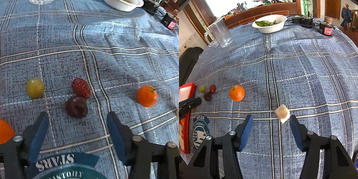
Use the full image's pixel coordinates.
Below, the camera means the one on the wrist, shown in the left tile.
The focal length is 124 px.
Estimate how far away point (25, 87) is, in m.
0.166
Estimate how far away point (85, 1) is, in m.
0.313
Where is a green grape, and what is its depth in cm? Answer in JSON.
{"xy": [35, 87], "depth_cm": 15.1}
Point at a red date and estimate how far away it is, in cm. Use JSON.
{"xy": [81, 88], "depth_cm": 16.4}
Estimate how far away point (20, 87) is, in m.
0.164
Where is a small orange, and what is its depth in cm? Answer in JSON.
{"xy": [146, 95], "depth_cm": 16.8}
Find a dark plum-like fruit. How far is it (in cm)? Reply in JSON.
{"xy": [76, 107], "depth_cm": 14.6}
